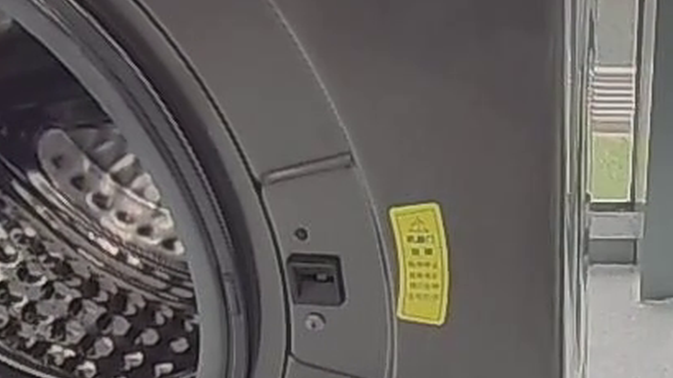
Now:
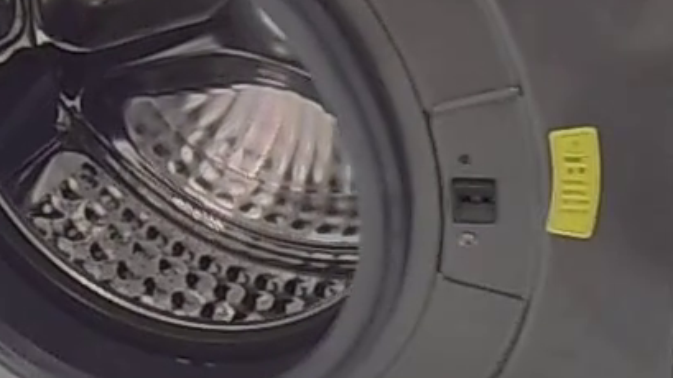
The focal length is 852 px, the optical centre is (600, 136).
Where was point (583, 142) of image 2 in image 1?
[425, 219]
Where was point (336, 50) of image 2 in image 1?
[151, 112]
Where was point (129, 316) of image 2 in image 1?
[9, 374]
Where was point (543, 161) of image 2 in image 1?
[385, 239]
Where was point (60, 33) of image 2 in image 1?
out of view
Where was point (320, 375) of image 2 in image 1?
out of view
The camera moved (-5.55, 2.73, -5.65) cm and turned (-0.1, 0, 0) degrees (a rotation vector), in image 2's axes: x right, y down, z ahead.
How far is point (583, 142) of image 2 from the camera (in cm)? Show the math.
Same point in image 1: (425, 219)
Lens distortion: small
Corrected for the turn = (425, 219) rotated by (0.1, 0, 0) degrees = (425, 217)
Shift in x = 425 - 583 = -158 px
Pixels from centre = 425 - 600 = -175 px
Depth = (focal length * move right - pixels from centre * move ahead) / shift = (852 * (-5.55) - (-175) * (-5.65)) / (-158) = (-4728.6 - 988.75) / (-158) = -5717.35 / (-158) = 36.2 cm
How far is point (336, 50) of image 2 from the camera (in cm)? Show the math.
Same point in image 1: (151, 112)
Lens distortion: too large to triangulate
Depth: about 35.5 cm
